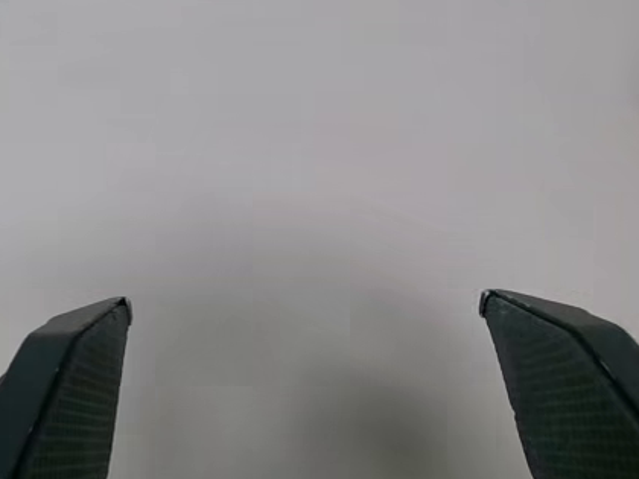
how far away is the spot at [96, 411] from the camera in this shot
around 7.7cm

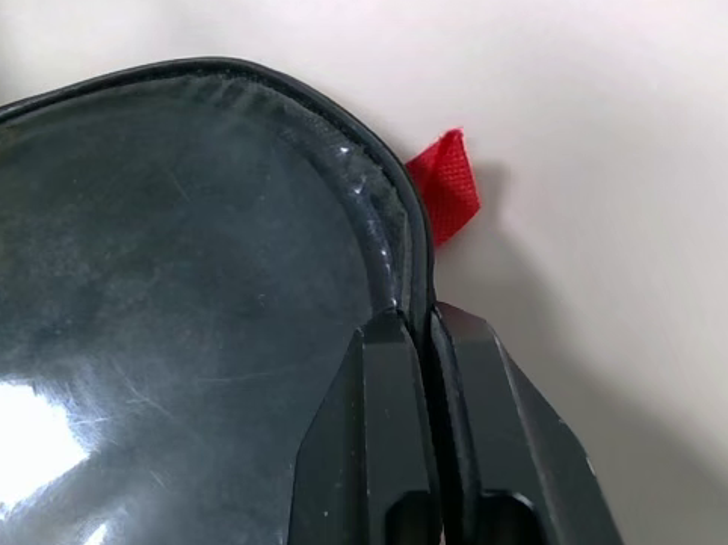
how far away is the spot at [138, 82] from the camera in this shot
around 16.4cm

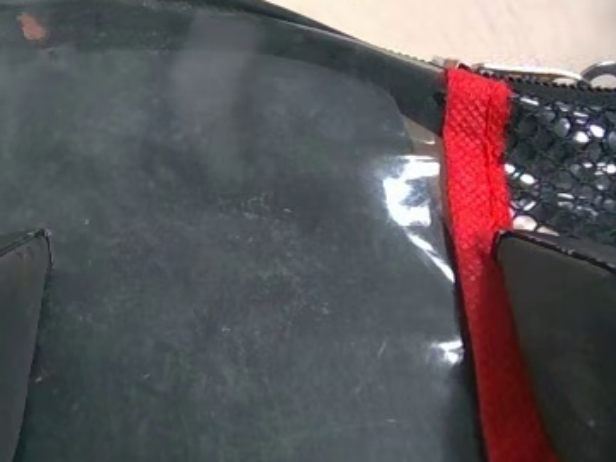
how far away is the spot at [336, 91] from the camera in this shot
around 12.5cm

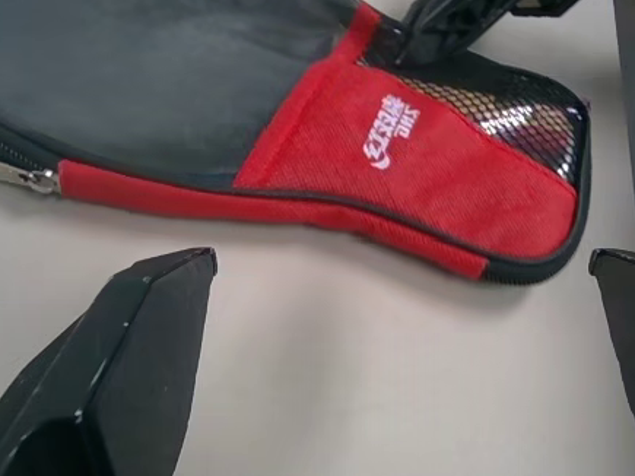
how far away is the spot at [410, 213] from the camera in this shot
around 18.9cm

